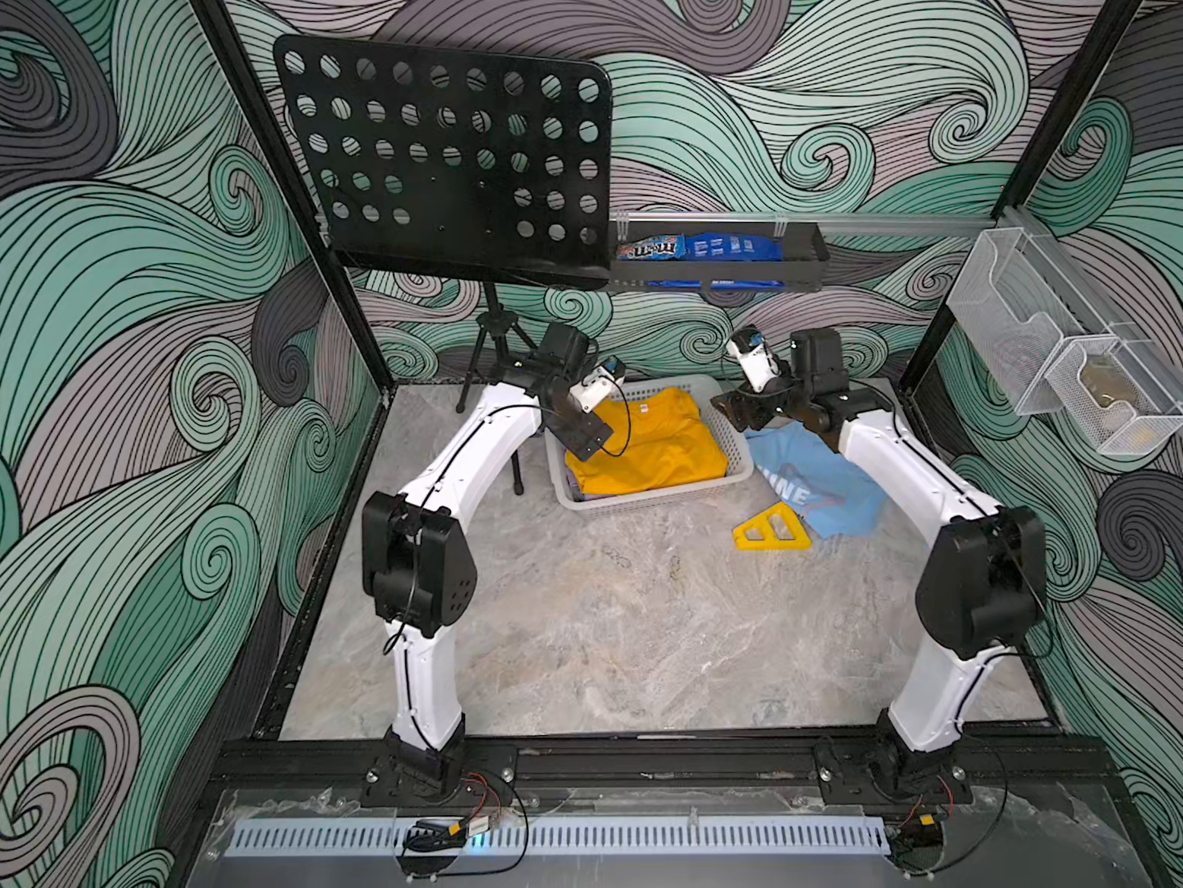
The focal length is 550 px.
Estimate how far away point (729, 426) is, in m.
1.04
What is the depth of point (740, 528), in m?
1.00
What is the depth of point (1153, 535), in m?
0.71
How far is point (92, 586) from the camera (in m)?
0.58
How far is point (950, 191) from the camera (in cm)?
95.6
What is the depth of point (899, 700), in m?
0.65
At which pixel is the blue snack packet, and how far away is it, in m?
(718, 247), 0.940 m
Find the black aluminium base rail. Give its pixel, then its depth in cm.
(273, 766), 75.6 cm
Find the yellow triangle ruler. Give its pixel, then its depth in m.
(776, 526), 1.003 m
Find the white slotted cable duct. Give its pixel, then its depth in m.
(245, 837), 0.703 m
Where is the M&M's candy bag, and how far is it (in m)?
(656, 247), 0.930 m
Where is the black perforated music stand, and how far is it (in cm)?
(487, 167), 69.3 cm
